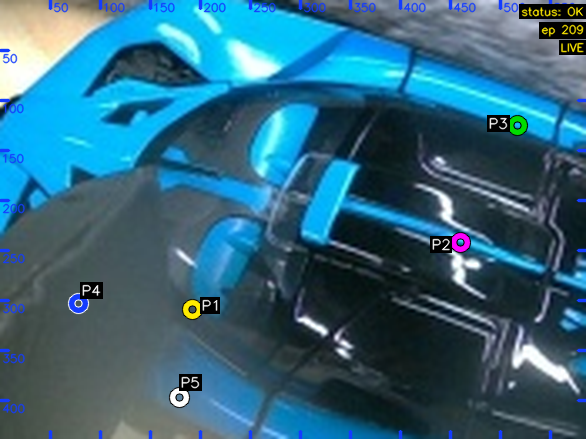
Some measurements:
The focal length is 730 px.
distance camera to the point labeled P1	90 mm
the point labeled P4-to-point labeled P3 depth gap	24 mm
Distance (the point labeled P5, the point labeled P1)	10 mm
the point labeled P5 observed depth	89 mm
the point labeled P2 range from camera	87 mm
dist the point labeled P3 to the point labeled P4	60 mm
